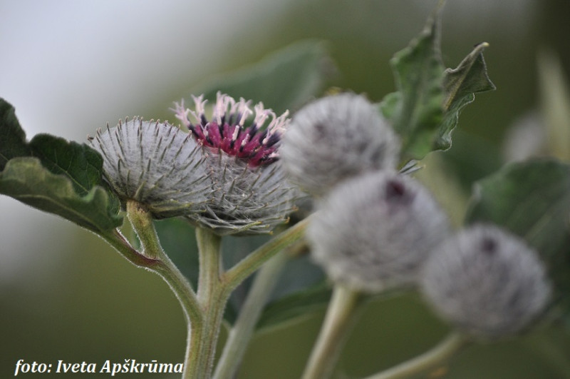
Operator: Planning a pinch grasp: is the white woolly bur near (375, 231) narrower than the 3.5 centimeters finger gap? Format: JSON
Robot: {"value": true}
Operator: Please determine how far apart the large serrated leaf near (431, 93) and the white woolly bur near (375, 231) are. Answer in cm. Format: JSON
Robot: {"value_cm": 3.3}
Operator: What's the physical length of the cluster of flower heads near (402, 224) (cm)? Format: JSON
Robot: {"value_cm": 4.8}
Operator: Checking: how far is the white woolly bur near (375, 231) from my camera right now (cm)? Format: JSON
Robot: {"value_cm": 14.5}
